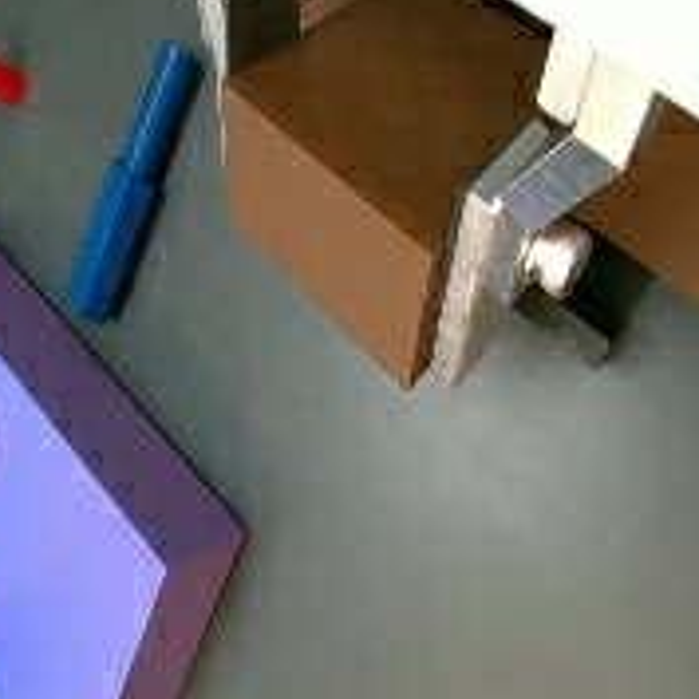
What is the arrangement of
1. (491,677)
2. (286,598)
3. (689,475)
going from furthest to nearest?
(286,598) > (491,677) > (689,475)

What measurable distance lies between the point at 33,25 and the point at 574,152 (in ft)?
1.024

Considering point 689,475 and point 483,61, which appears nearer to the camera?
point 483,61

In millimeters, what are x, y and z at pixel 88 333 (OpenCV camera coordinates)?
(-130, -6, 301)

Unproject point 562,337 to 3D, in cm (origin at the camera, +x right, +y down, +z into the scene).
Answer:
(5.5, -0.2, 16.4)

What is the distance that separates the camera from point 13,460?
0.246 meters

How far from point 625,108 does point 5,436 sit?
245 millimetres

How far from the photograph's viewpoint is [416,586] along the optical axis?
0.761 feet

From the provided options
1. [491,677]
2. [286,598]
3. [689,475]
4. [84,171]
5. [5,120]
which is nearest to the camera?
[689,475]

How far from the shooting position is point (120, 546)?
22.2cm

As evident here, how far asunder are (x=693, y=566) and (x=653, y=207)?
0.087 metres

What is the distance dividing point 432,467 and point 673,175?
0.107 meters

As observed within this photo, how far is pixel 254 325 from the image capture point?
0.855 ft

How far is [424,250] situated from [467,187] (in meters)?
0.015

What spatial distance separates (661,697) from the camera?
0.199 meters

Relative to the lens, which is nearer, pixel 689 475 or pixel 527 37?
pixel 527 37

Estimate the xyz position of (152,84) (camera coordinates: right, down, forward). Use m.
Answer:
(-0.085, -0.085, 0.262)

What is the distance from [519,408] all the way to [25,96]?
27.9 centimetres

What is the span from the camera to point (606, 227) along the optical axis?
0.585ft

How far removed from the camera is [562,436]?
21.1cm

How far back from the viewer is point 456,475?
226mm

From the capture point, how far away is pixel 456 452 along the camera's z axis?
22.6cm

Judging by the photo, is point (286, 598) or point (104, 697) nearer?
point (104, 697)
